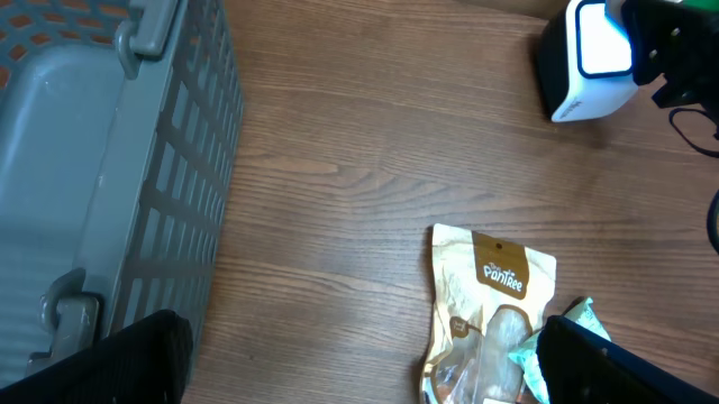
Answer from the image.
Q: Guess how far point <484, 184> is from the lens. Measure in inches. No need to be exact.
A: Approximately 17 inches.
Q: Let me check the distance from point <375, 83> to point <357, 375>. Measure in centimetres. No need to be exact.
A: Somewhere around 34 centimetres.
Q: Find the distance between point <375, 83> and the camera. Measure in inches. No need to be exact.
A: The camera is 18 inches from point <375, 83>.
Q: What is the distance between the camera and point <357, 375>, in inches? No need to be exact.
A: The depth is 15 inches.
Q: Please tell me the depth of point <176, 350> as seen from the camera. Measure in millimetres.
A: 93 millimetres, roughly.
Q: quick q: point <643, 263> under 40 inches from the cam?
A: Yep.
